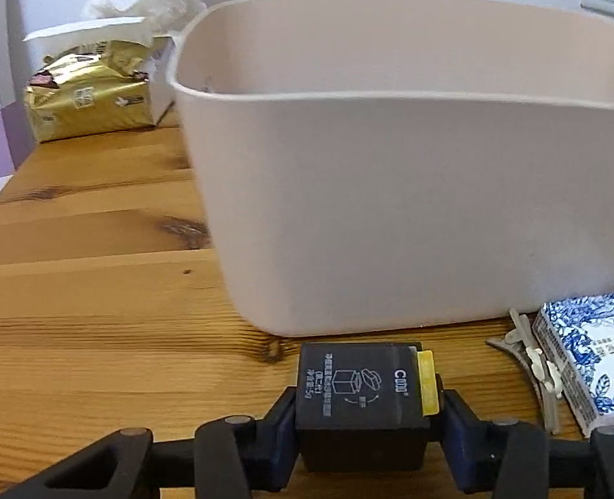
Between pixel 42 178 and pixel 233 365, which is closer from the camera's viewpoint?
pixel 233 365

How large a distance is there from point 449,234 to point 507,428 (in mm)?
83

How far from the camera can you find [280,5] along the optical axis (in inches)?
11.33

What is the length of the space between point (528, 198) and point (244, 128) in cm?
9.9

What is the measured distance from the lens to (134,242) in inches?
11.24

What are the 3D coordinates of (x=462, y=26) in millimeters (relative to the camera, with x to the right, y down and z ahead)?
(105, -161, 305)

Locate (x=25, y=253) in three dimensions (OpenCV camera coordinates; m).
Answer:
(-0.192, 0.000, 0.286)

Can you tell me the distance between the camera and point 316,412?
4.97 inches

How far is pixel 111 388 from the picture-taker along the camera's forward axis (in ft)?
0.664

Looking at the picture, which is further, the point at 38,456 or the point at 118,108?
the point at 118,108

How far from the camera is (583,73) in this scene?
0.314 m

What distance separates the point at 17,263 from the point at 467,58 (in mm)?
342

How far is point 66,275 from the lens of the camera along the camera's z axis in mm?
266

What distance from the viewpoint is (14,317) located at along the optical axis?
241 millimetres

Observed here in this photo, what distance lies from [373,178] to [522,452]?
95mm

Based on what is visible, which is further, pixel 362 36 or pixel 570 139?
pixel 362 36

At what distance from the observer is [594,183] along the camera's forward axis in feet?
0.500
